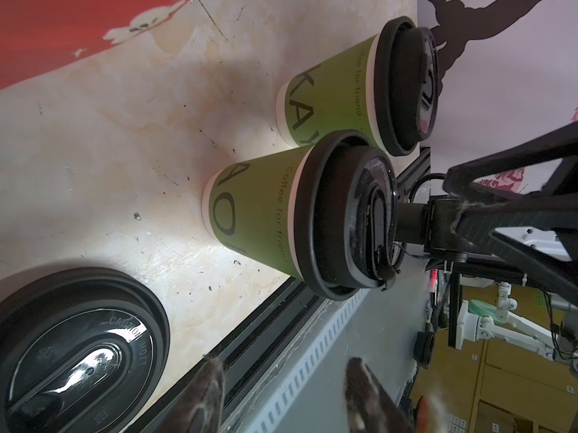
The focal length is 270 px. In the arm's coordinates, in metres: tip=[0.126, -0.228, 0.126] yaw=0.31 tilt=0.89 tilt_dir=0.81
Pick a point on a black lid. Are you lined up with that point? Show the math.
Black lid: pixel (63, 359)
Going straight down, the gripper lands at: (157, 305)
Error right in the image ≈ -0.046 m
Error up in the image ≈ -0.009 m
Image right, in the arm's axes = (cos(yaw), sin(yaw)) = (cos(0.31), sin(0.31)) = (0.952, 0.305)
Image up, in the arm's axes = (-sin(yaw), cos(yaw)) = (-0.305, 0.952)
Move = error right * image right + error up * image up = -0.046 * (0.952, 0.305) + (-0.009) * (-0.305, 0.952) = (-0.041, -0.023) m
New position = tip + move = (0.126, -0.228) + (-0.041, -0.023) = (0.085, -0.251) m
Distance to move = sqrt((-0.041)^2 + (-0.023)^2) = 0.047 m
Lined up (within 0.02 m)? 0.047 >= 0.02, so no
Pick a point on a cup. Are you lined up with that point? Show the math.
Cup: pixel (368, 91)
Going straight down, the gripper lands at: (157, 305)
Error right in the image ≈ 0.111 m
Error up in the image ≈ 0.127 m
Image right, in the arm's axes = (cos(yaw), sin(yaw)) = (cos(0.31), sin(0.31)) = (0.952, 0.305)
Image up, in the arm's axes = (-sin(yaw), cos(yaw)) = (-0.305, 0.952)
Move = error right * image right + error up * image up = 0.111 * (0.952, 0.305) + 0.127 * (-0.305, 0.952) = (0.067, 0.155) m
New position = tip + move = (0.126, -0.228) + (0.067, 0.155) = (0.193, -0.073) m
Distance to move = sqrt(0.067^2 + 0.155^2) = 0.169 m
Lined up (within 0.02 m)? 0.169 >= 0.02, so no
